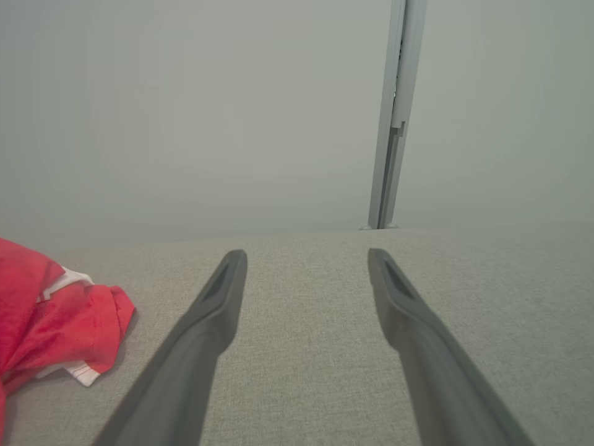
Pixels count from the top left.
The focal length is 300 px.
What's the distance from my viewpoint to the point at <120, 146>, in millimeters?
625 millimeters
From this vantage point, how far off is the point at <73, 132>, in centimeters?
60.0 centimeters
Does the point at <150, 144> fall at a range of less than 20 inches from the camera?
no
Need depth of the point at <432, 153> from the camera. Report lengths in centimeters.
72.6 centimeters
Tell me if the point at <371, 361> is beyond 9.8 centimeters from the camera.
yes
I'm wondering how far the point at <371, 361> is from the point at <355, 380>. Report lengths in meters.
0.023 meters
